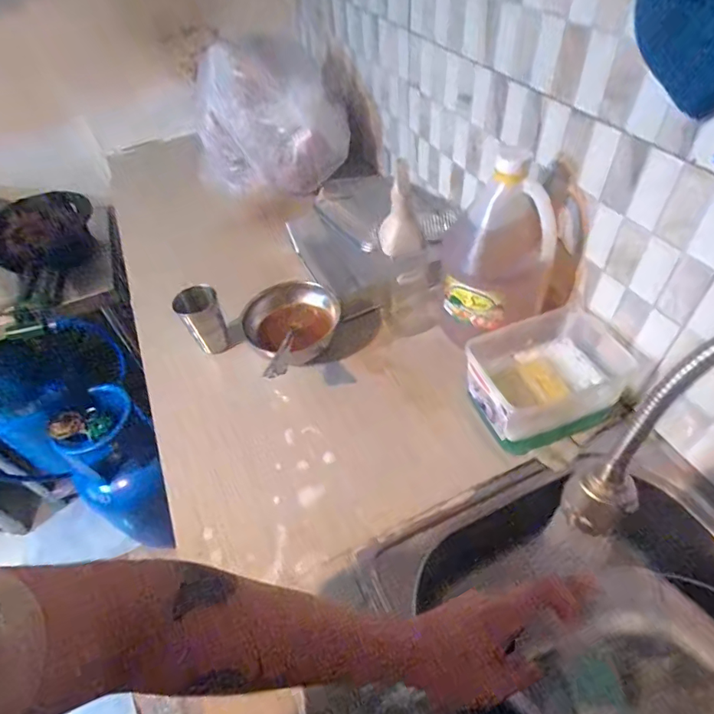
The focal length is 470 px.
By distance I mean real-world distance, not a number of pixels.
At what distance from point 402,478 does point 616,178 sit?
420mm

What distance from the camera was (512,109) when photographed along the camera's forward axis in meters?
0.602

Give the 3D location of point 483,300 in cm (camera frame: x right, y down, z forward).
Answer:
(16.0, -7.1, 59.0)

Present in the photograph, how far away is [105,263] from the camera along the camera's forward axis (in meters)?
1.134

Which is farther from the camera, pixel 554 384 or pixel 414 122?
pixel 414 122

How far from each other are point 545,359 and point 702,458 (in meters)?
0.199

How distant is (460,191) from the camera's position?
770mm

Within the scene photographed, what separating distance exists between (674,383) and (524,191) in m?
0.296

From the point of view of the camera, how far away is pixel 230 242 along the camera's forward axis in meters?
1.030

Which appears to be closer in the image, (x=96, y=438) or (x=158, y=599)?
(x=158, y=599)

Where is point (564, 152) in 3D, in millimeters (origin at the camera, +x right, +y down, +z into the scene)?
(249, -245, 556)

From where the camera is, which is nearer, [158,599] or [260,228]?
[158,599]

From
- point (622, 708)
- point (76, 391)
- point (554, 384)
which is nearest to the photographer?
point (622, 708)

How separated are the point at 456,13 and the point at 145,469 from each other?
1148 millimetres

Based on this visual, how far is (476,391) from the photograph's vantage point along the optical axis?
23.42 inches

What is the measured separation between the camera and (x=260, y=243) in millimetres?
1043

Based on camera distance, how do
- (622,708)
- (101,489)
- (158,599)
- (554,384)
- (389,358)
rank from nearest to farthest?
1. (158,599)
2. (622,708)
3. (554,384)
4. (389,358)
5. (101,489)

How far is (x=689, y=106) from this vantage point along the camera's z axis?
40.8 centimetres

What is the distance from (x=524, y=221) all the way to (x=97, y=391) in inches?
41.49

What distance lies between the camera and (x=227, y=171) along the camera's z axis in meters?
1.017

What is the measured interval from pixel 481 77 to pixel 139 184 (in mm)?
1008

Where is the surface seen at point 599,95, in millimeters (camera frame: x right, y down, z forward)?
(251, -271, 481)

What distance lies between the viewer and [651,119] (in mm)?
442
